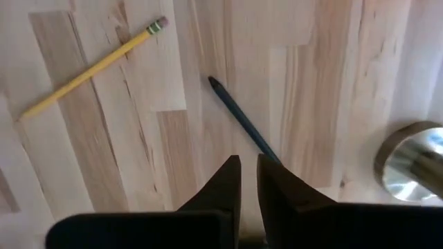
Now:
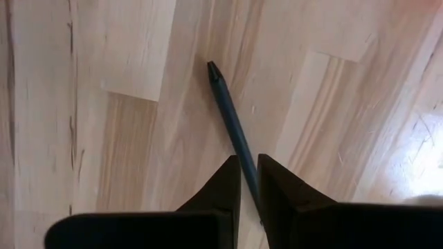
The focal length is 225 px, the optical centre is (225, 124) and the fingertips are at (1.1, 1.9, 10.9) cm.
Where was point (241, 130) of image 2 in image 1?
[242, 114]
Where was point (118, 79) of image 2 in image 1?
[159, 102]
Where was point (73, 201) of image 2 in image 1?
[154, 182]
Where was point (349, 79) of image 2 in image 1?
[305, 57]
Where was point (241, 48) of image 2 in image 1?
[226, 61]
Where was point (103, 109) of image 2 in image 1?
[156, 123]
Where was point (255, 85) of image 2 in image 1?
[242, 81]
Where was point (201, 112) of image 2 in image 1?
[214, 108]
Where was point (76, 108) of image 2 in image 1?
[141, 127]
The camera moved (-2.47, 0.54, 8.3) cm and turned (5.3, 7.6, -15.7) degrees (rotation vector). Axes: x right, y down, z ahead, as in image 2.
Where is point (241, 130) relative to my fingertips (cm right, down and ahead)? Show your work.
In image 1: (242, 114)
Lens distortion: small
With the camera's turn undone = (242, 114) rotated by (-5.3, -7.6, 15.7) degrees = (212, 135)
Disparity in x = 212 - 241 = -29 px
Pixels from centre = 212 - 225 = -13 px
Depth = (focal length × move right - pixels from centre × move ahead) / disparity = (225 × (-2.47) - (-13) × 8.3) / (-29) = (-555.75 - (-107.9)) / (-29) = -447.85 / (-29) = 15.4 cm
Right of the camera = (x - centre x) × depth / focal length = (241 - 225) × 15.4 / 225 = 1.1 cm
Down from the camera = (y - centre y) × depth / focal length = (130 - 124) × 15.4 / 225 = 0.4 cm
From the fingertips = (right, down, depth) - fingertips = (1.1, 0.4, 15.4) - (1.1, 1.9, 10.9) = (0.0, -1.5, 4.5) cm
Between the fingers? no
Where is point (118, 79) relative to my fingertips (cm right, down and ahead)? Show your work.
In image 1: (159, 102)
Lens distortion: small
With the camera's turn undone = (159, 102) rotated by (-5.3, -7.6, 15.7) degrees = (132, 100)
Disparity in y = 100 - 79 = 21 px
Pixels from centre = 100 - 124 = -24 px
Depth = (focal length × move down - pixels from centre × move ahead) / disparity = (225 × 0.54 - (-24) × 8.3) / 21 = (121.5 - (-199.2)) / 21 = 320.7 / 21 = 15.3 cm
Right of the camera = (x - centre x) × depth / focal length = (118 - 225) × 15.3 / 225 = -7.3 cm
Down from the camera = (y - centre y) × depth / focal length = (79 - 124) × 15.3 / 225 = -3.1 cm
From the fingertips = (right, down, depth) - fingertips = (-7.3, -3.1, 15.3) - (1.1, 1.9, 10.9) = (-8.4, -5.0, 4.4) cm
Between the fingers? no
